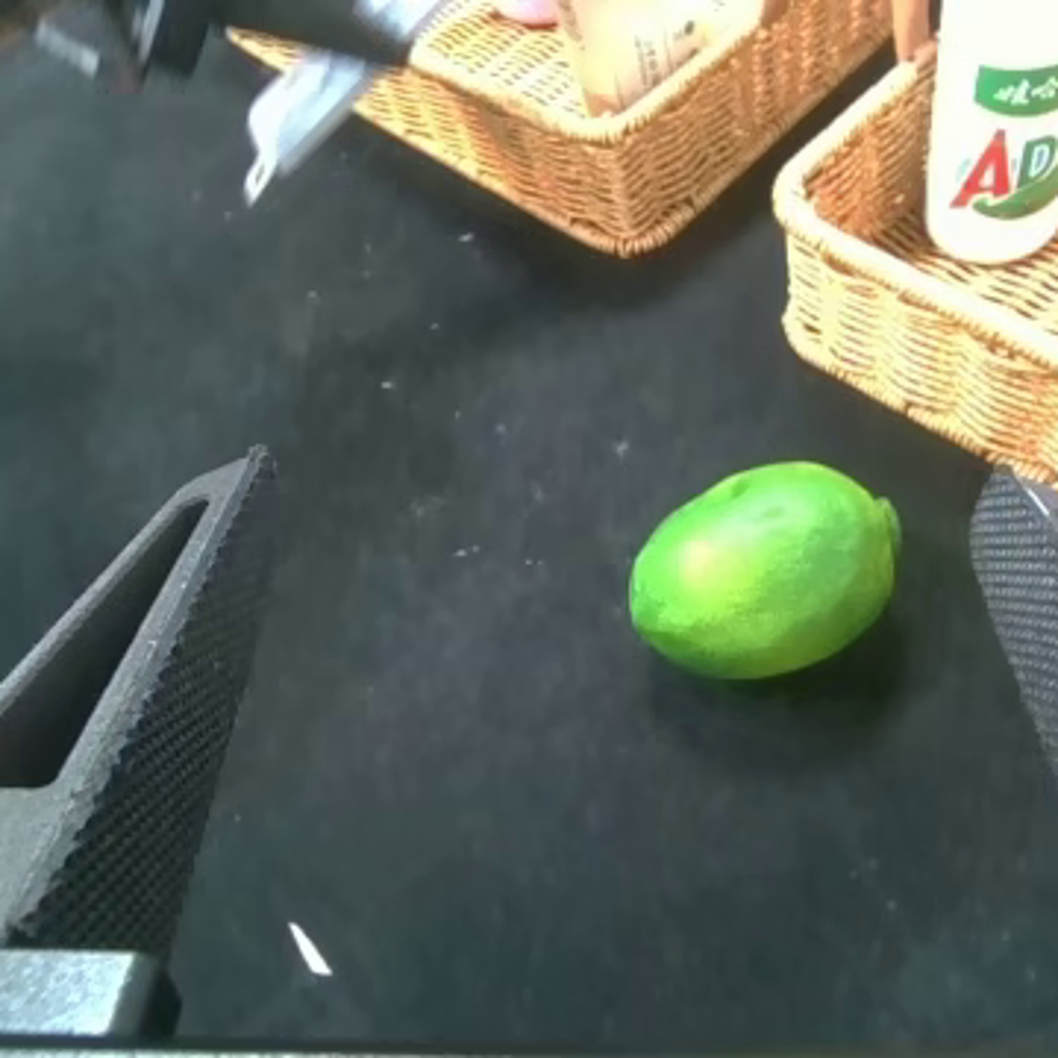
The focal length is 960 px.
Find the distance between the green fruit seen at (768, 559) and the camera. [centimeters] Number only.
27.3
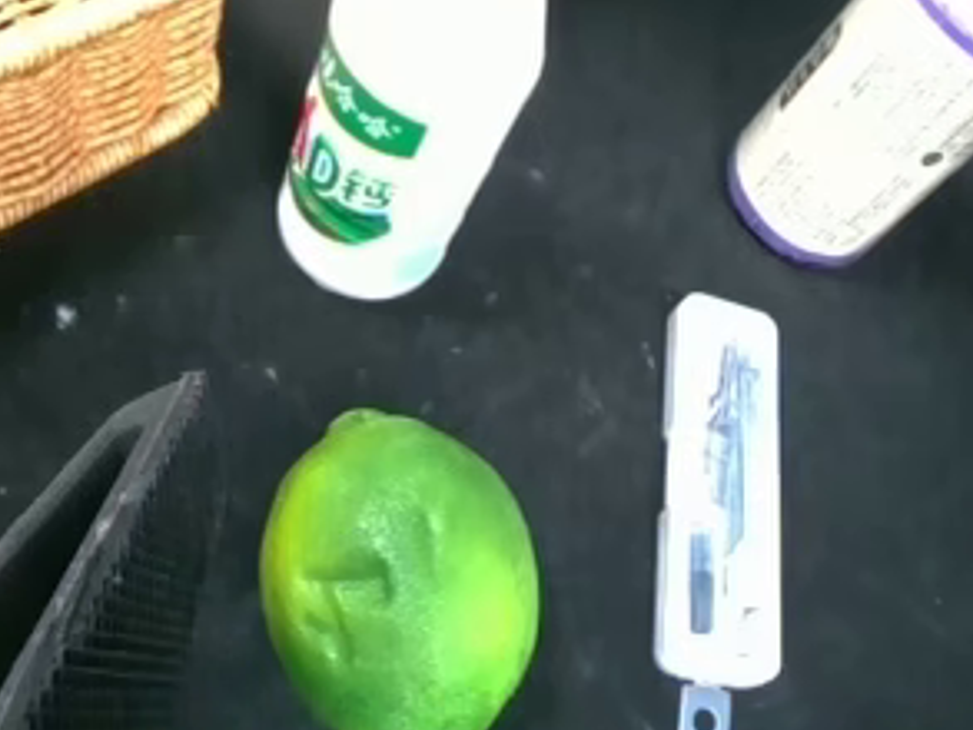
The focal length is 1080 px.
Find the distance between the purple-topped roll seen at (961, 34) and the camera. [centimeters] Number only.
30.4
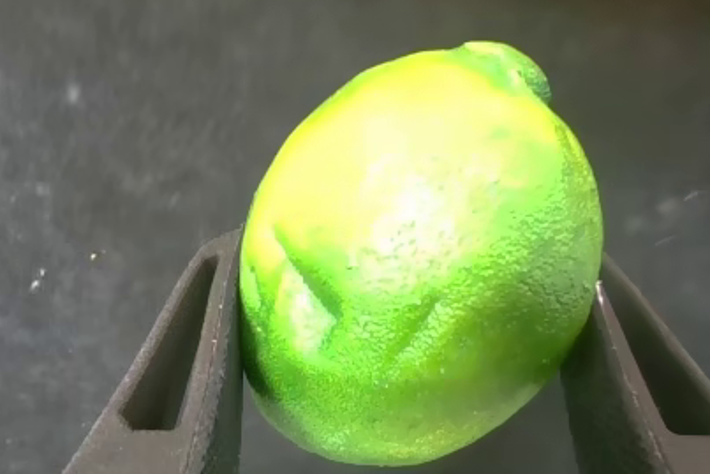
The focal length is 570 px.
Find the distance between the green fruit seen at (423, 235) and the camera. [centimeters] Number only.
8.7
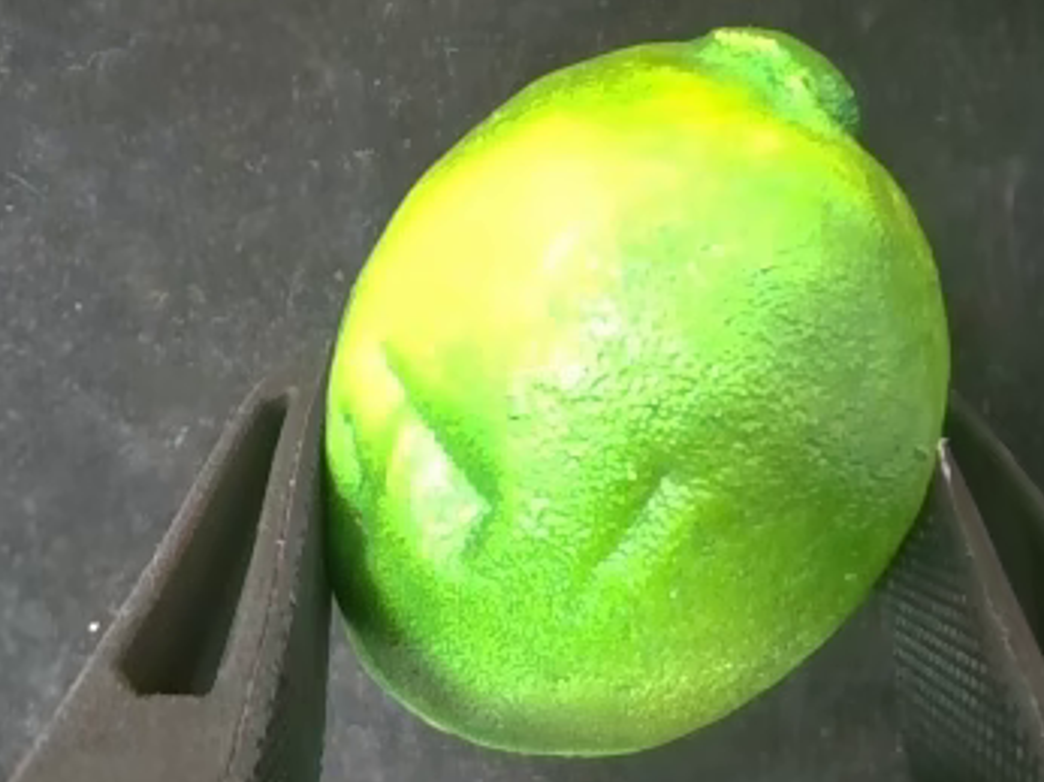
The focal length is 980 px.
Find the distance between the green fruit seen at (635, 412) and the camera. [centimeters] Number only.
8.6
